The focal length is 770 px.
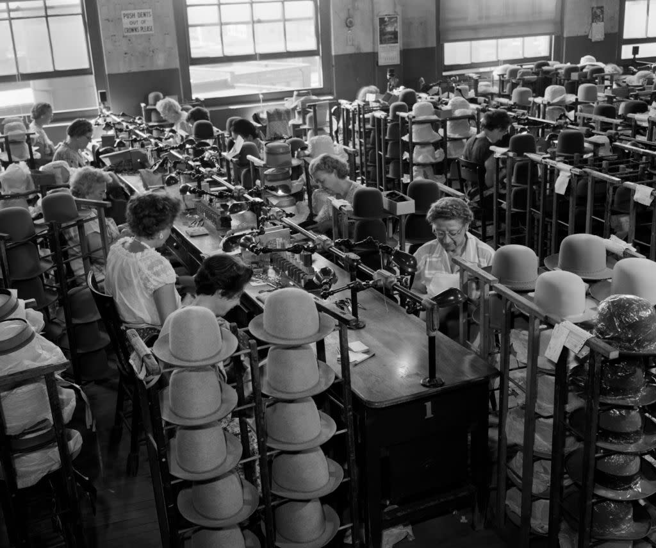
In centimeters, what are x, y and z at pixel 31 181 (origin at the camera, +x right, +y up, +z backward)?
(-294, 92, -760)

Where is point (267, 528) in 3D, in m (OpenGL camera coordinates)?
(-0.25, -1.06, -3.20)

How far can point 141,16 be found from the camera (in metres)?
13.1

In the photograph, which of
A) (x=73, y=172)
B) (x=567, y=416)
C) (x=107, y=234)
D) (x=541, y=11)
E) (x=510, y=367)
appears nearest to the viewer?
(x=567, y=416)

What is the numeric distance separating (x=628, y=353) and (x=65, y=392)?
263 cm

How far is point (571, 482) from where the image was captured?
3.40m

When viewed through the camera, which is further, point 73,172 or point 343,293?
point 73,172

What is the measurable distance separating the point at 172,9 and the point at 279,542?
1185 cm

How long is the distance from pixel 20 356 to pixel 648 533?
284 centimetres

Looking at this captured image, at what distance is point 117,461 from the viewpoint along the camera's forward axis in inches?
181

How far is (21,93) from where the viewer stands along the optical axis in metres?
13.2

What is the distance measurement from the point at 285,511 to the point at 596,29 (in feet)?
53.6

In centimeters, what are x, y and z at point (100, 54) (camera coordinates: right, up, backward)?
(-390, 376, -1312)

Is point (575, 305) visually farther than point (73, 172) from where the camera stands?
No

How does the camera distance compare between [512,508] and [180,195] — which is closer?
[512,508]

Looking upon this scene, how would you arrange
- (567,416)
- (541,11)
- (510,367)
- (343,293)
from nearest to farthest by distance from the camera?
(567,416) → (510,367) → (343,293) → (541,11)

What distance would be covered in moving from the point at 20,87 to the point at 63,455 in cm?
1139

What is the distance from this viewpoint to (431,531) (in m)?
3.84

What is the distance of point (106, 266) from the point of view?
425cm

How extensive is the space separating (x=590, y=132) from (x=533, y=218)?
6.69 feet

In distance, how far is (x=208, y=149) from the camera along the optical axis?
7.62 metres

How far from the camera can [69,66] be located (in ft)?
43.2

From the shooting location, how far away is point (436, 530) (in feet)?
12.6
